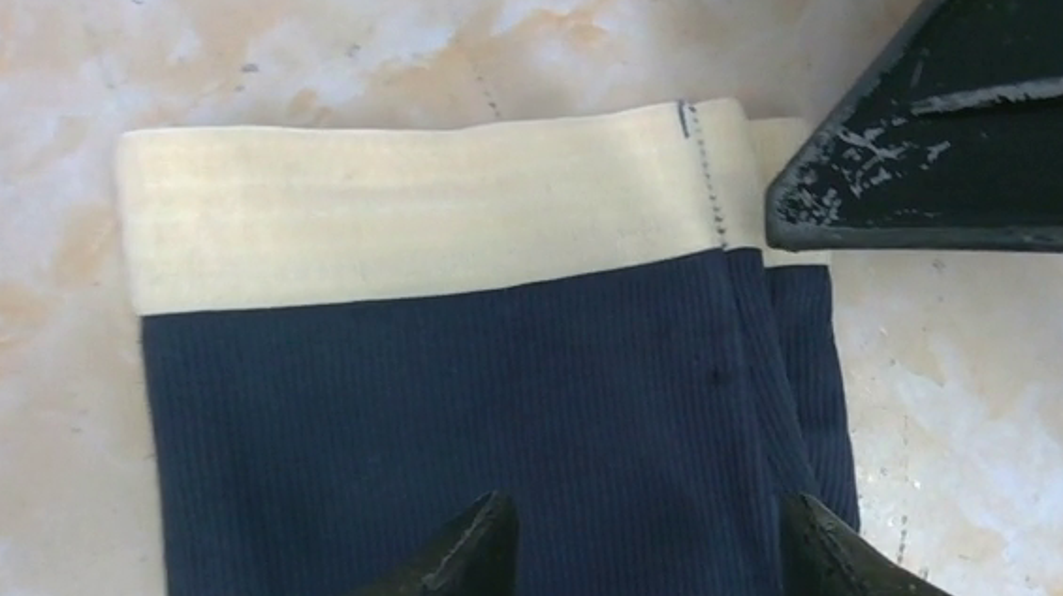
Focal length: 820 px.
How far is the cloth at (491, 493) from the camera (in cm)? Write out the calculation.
Physical size ≈ 14.7 cm
Edges: (164, 510), (852, 475)
Size in pixels = sqrt((852 - 164)^2 + (510 - 475)^2) = 689 px
Distance = focal length * physical size / size in pixels = 820 * 14.7 / 689 = 17.5 cm
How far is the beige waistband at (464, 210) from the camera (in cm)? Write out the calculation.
Physical size ≈ 3.4 cm
Edges: (460, 130), (469, 289)
Size in pixels = sqrt((469 - 460)^2 + (289 - 130)^2) = 159 px
Distance = focal length * physical size / size in pixels = 820 * 3.4 / 159 = 17.5 cm
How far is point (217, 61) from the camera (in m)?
0.173
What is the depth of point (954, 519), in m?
0.205
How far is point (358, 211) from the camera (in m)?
0.164
